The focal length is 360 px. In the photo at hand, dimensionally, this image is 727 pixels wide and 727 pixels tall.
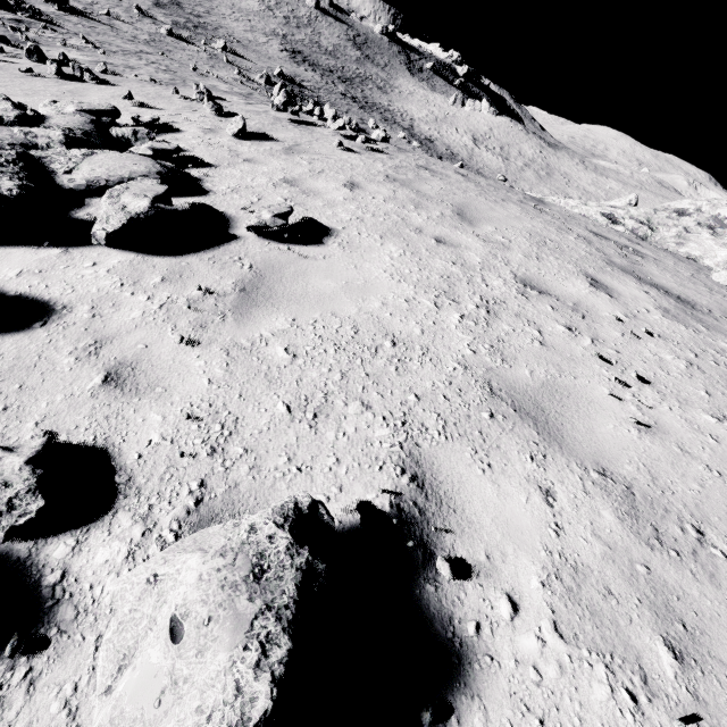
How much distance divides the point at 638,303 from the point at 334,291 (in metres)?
3.73

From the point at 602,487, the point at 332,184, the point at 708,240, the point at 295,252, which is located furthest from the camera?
the point at 708,240

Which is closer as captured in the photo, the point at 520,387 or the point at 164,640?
the point at 164,640

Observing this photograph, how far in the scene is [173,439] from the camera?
2.11 meters

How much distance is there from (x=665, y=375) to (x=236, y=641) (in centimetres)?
381

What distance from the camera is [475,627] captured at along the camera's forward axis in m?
1.58

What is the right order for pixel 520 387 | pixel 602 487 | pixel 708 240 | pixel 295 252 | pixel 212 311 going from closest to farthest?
pixel 602 487, pixel 520 387, pixel 212 311, pixel 295 252, pixel 708 240

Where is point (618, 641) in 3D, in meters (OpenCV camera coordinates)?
(1.13, 1.23, 1.61)

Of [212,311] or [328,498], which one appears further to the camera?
[212,311]

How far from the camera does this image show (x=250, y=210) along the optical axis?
4898mm

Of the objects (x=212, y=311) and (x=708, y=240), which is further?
(x=708, y=240)

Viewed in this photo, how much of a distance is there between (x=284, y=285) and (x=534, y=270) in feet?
10.4

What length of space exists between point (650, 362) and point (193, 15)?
76286 mm

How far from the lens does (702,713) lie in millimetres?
1457

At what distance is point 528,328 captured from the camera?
140 inches

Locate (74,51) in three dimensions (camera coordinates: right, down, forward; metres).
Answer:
(-12.60, -13.59, 15.84)

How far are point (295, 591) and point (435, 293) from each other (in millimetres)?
3132

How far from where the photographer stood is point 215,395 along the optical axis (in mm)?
2389

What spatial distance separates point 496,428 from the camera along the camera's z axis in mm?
2488

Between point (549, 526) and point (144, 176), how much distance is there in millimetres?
5841

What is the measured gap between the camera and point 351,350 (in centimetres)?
294

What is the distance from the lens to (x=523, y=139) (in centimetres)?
6812

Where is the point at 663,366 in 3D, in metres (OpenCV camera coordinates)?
(2.77, 0.03, 3.35)
